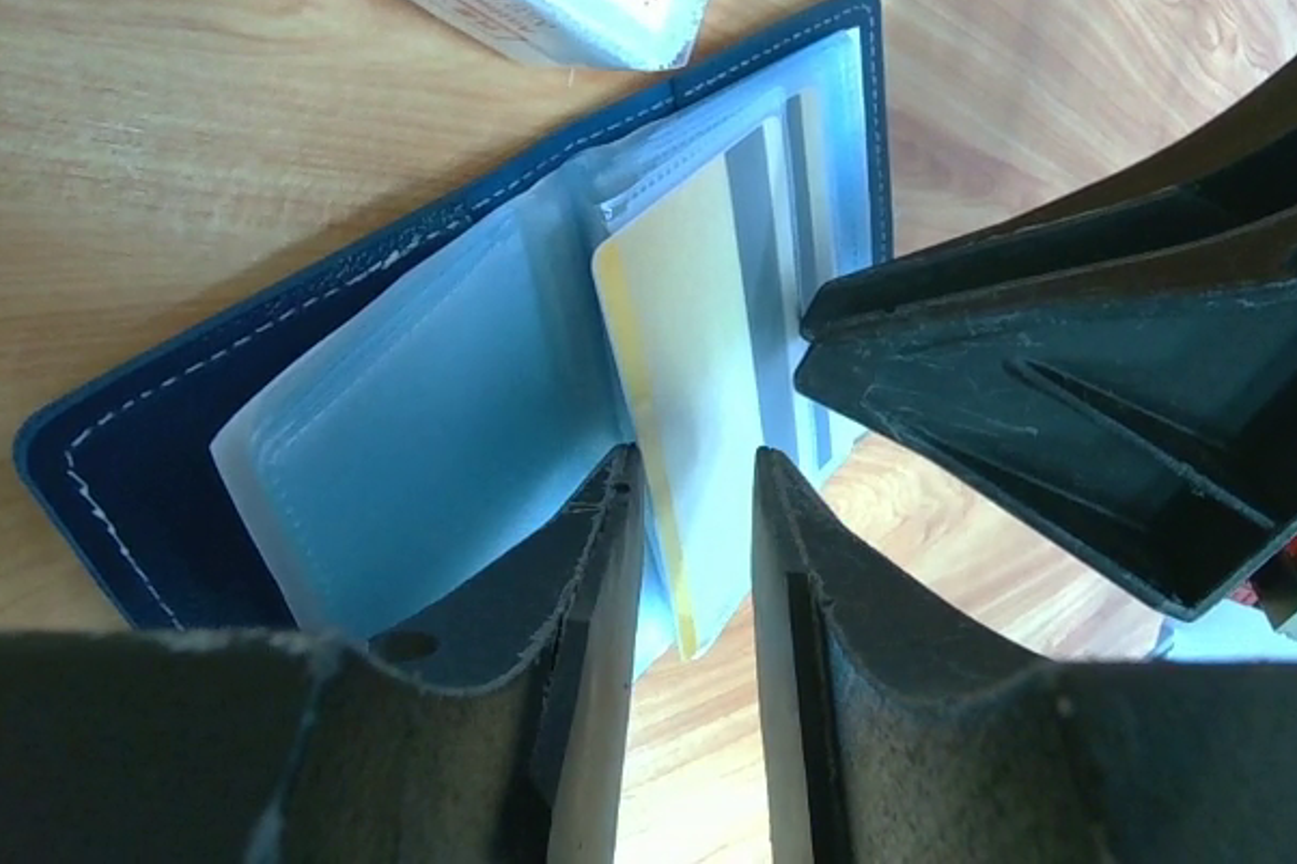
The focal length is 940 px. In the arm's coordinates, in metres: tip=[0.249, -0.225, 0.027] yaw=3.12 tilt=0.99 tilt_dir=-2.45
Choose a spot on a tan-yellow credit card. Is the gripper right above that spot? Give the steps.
Tan-yellow credit card: at (679, 324)
Spot straight below the gripper: (662, 453)
Gap right in the picture ≈ 0.005 m
Gap up in the picture ≈ 0.021 m
Picture right, in the arm's axes = (cos(yaw), sin(yaw)) = (cos(3.12), sin(3.12)) = (-1.000, 0.022)
Picture up, in the arm's axes = (-sin(yaw), cos(yaw)) = (-0.022, -1.000)
Move = gap right × picture right + gap up × picture up = 0.005 × (-1.000, 0.022) + 0.021 × (-0.022, -1.000) = (-0.005, -0.021) m
Target = tip + move = (0.249, -0.225) + (-0.005, -0.021) = (0.244, -0.246) m
Distance to move = √((-0.005)² + (-0.021)²) = 0.022 m
Lined up (within 0.02 m)? 0.022 ≥ 0.02, so no
